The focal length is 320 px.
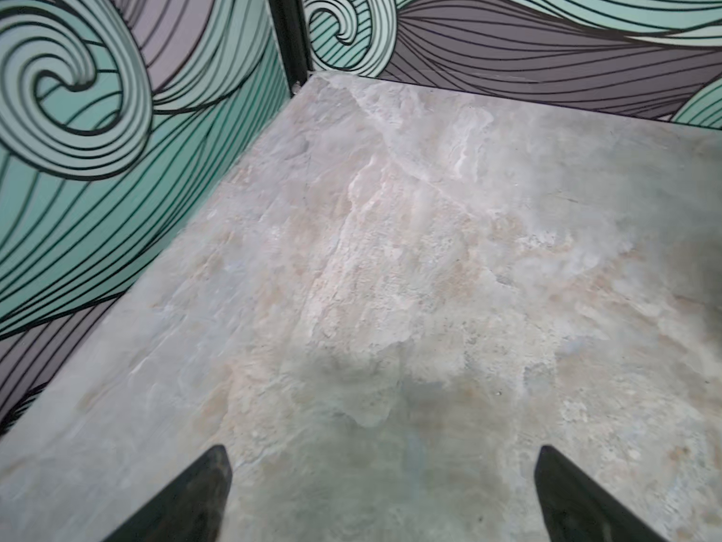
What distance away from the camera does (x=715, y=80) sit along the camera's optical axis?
302 mm

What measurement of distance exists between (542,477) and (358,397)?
0.11m

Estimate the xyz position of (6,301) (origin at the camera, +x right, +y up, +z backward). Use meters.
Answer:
(-0.226, -0.018, -0.220)

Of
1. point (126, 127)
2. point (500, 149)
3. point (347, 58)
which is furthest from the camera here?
point (347, 58)

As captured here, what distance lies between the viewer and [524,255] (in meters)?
0.23

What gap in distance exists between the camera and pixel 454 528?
14.5 cm

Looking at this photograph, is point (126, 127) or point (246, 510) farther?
point (126, 127)

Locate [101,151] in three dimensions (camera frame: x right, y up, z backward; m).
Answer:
(-0.193, 0.083, -0.253)

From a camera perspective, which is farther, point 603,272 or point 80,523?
point 603,272

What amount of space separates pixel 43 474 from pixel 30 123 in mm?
193

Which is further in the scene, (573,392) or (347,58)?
(347,58)

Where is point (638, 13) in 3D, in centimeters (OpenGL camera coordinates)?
(26.7, 23.2, -29.2)

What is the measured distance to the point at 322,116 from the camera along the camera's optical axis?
35.0cm

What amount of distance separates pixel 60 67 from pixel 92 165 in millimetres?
58

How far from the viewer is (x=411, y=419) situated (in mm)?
173

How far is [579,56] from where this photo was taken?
13.00 inches

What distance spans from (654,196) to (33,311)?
479 millimetres

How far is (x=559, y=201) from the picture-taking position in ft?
0.84

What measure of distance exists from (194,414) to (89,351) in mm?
88

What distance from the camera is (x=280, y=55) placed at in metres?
0.42

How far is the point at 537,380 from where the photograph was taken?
0.18m

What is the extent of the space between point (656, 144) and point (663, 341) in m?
0.21

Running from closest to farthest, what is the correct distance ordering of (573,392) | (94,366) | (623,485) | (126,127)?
(623,485) < (573,392) < (94,366) < (126,127)
